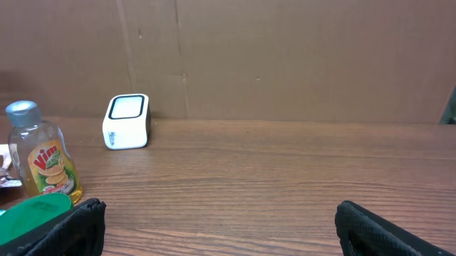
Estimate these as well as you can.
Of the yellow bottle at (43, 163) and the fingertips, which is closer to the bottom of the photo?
The fingertips are nearer the bottom of the photo than the yellow bottle at (43, 163).
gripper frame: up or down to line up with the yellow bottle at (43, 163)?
It's down in the gripper's frame.
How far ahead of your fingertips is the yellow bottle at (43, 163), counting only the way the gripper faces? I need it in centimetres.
About 18.4 cm, forward only.
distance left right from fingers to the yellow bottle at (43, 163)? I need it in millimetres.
Close to 245 mm to the left.
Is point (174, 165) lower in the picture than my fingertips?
No.
